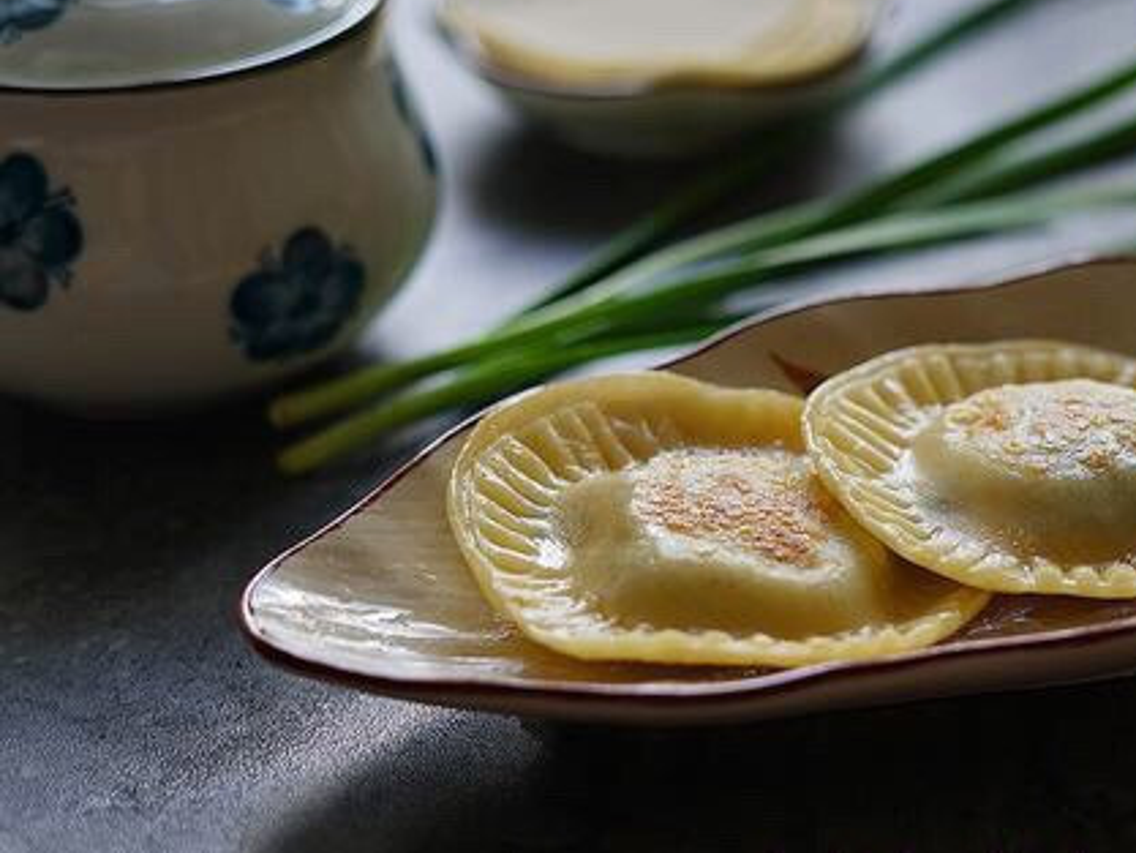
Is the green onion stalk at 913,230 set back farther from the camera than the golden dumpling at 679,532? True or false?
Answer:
True.
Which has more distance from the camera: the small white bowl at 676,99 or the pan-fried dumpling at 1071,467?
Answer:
The farther one is the small white bowl.
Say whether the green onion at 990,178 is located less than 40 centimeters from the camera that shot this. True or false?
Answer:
False.
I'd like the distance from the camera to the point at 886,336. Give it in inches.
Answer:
The depth is 24.4 inches.
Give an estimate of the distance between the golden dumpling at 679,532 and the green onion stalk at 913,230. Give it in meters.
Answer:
Approximately 0.142 meters.
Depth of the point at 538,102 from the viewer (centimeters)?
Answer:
Estimated at 75.1 centimeters.
